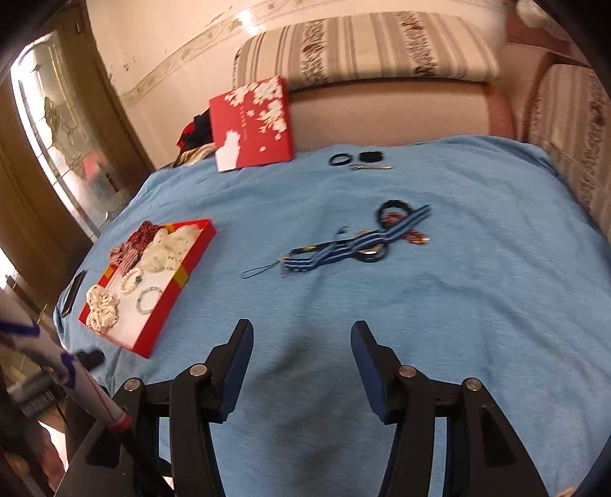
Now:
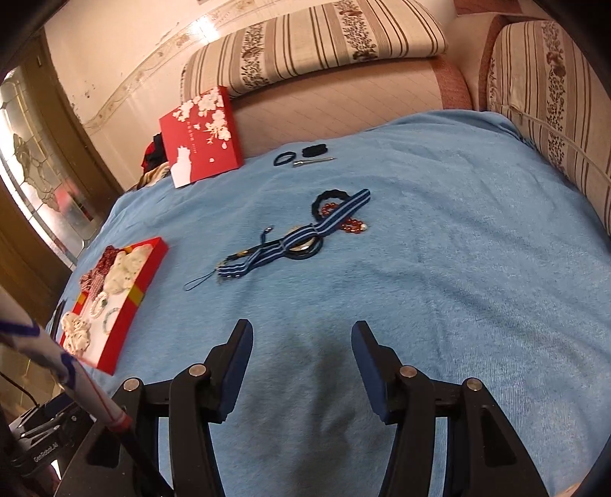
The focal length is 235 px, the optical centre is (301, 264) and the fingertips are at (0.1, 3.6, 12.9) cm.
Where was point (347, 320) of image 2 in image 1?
[415, 323]
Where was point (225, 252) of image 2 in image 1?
[287, 245]
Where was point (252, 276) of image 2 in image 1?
[320, 273]
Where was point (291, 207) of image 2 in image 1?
[355, 210]
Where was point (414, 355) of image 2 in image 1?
[470, 358]
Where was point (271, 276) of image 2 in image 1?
[340, 275]
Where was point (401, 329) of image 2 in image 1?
[461, 336]
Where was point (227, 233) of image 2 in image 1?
[287, 225]
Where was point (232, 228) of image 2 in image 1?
[293, 221]
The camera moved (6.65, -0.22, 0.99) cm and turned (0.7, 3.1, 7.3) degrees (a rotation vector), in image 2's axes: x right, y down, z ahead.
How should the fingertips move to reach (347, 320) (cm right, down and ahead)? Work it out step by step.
Match in image 1: (415, 323)
Lens distortion: too large to triangulate
Depth: about 20.0 cm
Right of the camera: about 4.0 cm
Down from the camera: about 4.9 cm
Offset = (right, down, depth) - fingertips = (4.0, 4.9, 20.0) - (0.1, 3.6, 12.9) = (3.9, 1.3, 7.1) cm
If I closed now, would that point be between the fingertips? no
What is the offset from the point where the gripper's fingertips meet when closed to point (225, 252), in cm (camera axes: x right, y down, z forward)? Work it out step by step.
Match in image 1: (287, 245)
Lens distortion: too large to triangulate
Depth: about 32.0 cm
Right of the camera: about -10.8 cm
Down from the camera: about -1.6 cm
Offset = (right, down, depth) - fingertips = (-10.8, -1.6, 32.0) - (0.1, 3.6, 12.9) = (-10.9, -5.2, 19.1) cm
If I closed now, would that point be between the fingertips? no
